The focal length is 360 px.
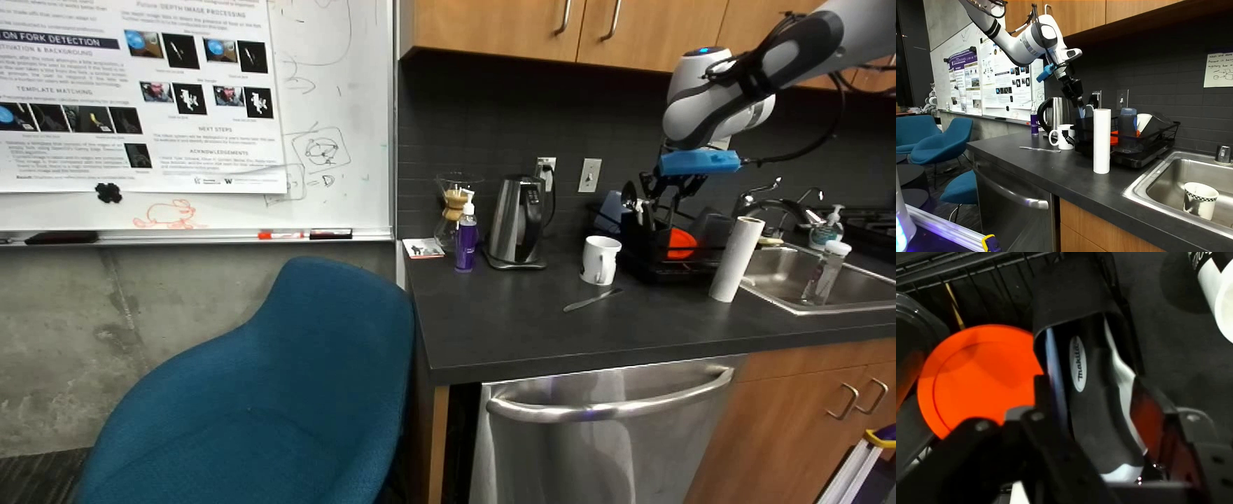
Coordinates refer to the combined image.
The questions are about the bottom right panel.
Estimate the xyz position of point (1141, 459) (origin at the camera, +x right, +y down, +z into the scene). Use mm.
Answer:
(43, 46, 209)

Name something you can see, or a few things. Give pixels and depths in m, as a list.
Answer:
- orange dish [979, 375]: 0.360 m
- black utensil holder [1075, 290]: 0.223 m

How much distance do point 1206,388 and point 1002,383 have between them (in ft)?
0.78

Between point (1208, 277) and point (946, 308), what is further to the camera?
point (946, 308)

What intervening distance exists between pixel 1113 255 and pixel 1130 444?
0.20m

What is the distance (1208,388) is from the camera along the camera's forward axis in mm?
435

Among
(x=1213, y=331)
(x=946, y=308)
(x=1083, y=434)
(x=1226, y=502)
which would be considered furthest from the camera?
(x=1213, y=331)

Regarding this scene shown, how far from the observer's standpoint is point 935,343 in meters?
0.35

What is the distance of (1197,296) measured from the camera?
35.6 centimetres

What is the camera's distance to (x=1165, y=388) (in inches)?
17.39

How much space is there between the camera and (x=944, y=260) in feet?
1.00

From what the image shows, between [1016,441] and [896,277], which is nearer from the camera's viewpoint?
[1016,441]

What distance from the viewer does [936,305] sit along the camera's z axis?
0.34 meters

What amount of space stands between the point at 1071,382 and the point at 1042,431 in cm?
13.1

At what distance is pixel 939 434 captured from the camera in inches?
15.03

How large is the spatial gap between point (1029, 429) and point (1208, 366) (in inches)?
13.45

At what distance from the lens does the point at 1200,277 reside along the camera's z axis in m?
0.28

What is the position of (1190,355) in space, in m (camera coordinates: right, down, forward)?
(0.135, -0.025, 0.404)
